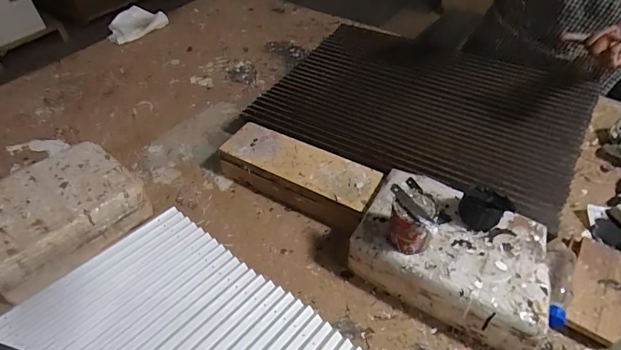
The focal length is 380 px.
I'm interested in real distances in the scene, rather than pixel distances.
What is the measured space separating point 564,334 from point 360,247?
32.0cm

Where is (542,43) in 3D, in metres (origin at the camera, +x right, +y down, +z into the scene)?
(0.502, -0.282, 0.826)

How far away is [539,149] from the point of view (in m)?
0.702

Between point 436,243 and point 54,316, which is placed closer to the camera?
point 54,316

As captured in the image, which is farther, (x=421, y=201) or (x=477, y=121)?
(x=477, y=121)

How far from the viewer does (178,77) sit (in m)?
0.887

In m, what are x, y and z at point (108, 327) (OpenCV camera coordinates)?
(-0.253, 0.191, 0.465)

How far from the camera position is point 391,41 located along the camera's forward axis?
2.870ft

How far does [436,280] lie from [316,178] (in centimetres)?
26.6

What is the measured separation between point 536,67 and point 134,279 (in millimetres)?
822

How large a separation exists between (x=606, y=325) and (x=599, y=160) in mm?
344

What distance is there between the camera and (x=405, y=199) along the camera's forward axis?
0.529m

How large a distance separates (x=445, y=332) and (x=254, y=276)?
11.84 inches

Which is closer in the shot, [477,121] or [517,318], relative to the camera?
[517,318]

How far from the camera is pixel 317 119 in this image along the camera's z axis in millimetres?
773

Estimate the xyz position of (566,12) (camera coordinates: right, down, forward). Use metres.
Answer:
(0.504, -0.319, 0.753)

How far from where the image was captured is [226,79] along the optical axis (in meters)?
0.896

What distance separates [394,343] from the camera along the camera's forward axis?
0.560 metres

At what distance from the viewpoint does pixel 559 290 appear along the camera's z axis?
1.836ft

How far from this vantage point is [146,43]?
36.59 inches

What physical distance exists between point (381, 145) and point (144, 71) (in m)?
0.592

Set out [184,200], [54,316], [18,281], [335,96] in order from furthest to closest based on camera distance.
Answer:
[335,96] > [184,200] > [18,281] > [54,316]

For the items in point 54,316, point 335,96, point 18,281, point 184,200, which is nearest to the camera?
point 54,316
